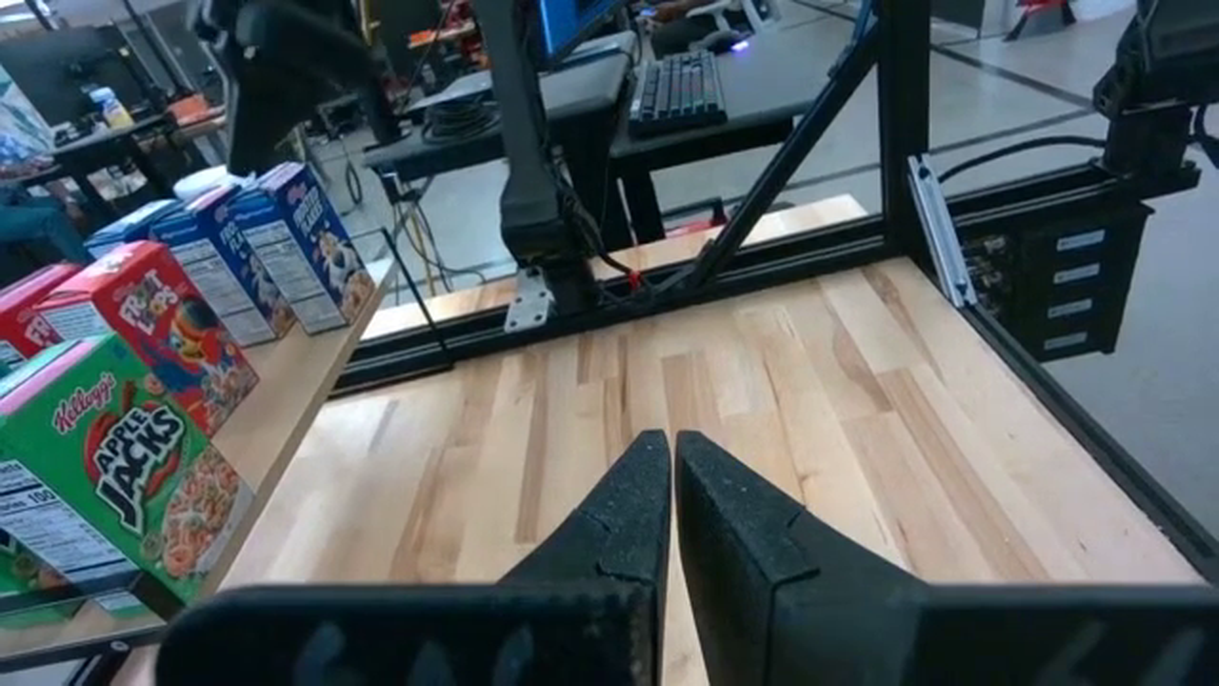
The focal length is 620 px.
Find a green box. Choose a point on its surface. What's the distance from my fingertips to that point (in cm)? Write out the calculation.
Where the fingertips would meet: pixel (672, 456), depth ≈ 11.0 cm
Green box: pixel (124, 496), depth ≈ 27.8 cm
Forward = object depth - fingertip depth = 27.8 - 11.0 = 16.8 cm
Right of the fingertips ≈ -23.4 cm
Down from the fingertips ≈ 4.8 cm
Distance = sqrt(forward^2 + right^2 + down^2) = sqrt(16.8^2 + (-23.4)^2 + 4.8^2) = 29.2 cm
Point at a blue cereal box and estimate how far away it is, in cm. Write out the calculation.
Pixel: (197, 229)
Edges: (191, 203), (251, 343)
Size in the image = sqrt((251 - 191)^2 + (343 - 203)^2) = 152 px
Real size ≈ 12.3 cm
Distance from the camera = focal length * real size / size in the image = 620 * 12.3 / 152 = 50.2 cm
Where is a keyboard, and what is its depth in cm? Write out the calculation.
Pixel: (679, 96)
Edges: (633, 100), (719, 85)
Size in the image = sqrt((719 - 633)^2 + (100 - 85)^2) = 87 px
Real size ≈ 15.1 cm
Distance from the camera = focal length * real size / size in the image = 620 * 15.1 / 87 = 107.6 cm
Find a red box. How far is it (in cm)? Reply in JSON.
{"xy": [128, 296], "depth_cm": 38.4}
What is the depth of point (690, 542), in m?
0.090
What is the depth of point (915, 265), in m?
0.631
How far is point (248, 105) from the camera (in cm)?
36.7
